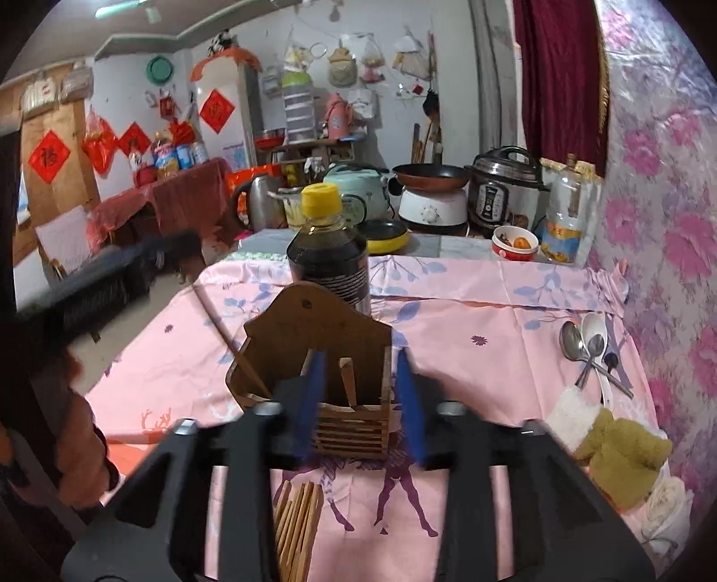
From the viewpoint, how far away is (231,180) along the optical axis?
74.46 inches

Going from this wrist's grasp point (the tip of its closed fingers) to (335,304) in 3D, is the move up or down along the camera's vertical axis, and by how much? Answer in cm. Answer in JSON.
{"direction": "up", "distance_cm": 2.2}

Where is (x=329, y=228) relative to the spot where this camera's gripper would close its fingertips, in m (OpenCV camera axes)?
(-0.026, -0.086, 0.101)

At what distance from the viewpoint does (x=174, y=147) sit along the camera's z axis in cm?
139.4

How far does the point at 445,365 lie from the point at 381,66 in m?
2.369

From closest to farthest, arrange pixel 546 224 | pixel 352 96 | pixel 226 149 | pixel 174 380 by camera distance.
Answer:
pixel 174 380, pixel 546 224, pixel 352 96, pixel 226 149

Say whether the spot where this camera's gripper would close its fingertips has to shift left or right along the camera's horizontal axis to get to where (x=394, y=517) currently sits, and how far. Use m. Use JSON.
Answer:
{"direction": "right", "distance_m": 0.035}

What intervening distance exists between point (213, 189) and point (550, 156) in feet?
6.795

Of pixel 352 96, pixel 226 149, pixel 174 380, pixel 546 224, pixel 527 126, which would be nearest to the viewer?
pixel 174 380

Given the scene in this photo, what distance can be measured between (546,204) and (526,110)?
0.352 m

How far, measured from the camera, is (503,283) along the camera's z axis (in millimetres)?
515

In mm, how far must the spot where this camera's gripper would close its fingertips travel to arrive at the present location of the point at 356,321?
105

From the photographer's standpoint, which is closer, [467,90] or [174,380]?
[174,380]

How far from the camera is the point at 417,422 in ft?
0.268

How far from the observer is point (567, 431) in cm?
21.0

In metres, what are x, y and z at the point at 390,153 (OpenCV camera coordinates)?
(0.276, -1.155, 2.191)

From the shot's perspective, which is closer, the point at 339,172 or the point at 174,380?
the point at 174,380

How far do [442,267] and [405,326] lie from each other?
0.201m

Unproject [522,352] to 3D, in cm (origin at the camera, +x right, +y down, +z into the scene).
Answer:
(25.4, 10.2, 36.5)

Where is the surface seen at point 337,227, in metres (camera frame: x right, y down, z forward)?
(-0.018, -0.051, 0.233)

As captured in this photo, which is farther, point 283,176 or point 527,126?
point 283,176

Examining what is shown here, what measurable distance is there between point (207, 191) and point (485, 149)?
2132 mm

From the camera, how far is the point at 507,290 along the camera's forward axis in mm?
495

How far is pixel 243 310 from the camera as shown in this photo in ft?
1.704

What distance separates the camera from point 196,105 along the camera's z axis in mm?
2080

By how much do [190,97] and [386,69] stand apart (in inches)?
81.44

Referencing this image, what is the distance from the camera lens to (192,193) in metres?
1.556
